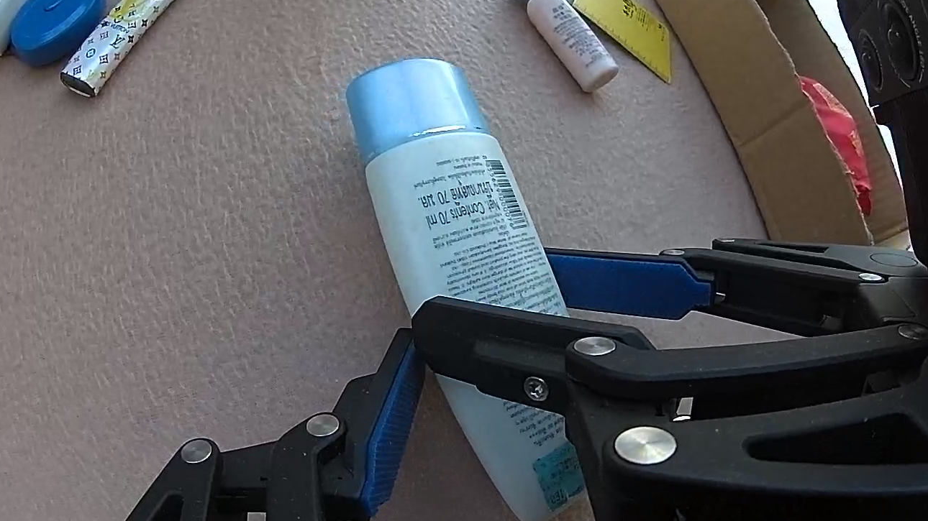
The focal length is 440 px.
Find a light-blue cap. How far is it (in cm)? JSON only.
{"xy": [403, 101], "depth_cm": 12.0}
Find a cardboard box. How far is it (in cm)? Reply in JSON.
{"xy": [747, 30], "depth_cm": 20.9}
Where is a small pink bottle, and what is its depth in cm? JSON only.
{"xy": [572, 39], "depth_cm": 19.0}
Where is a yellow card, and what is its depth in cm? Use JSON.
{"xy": [600, 1], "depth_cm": 22.9}
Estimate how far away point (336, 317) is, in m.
0.125
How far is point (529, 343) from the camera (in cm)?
8.5
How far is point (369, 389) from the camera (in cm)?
9.0
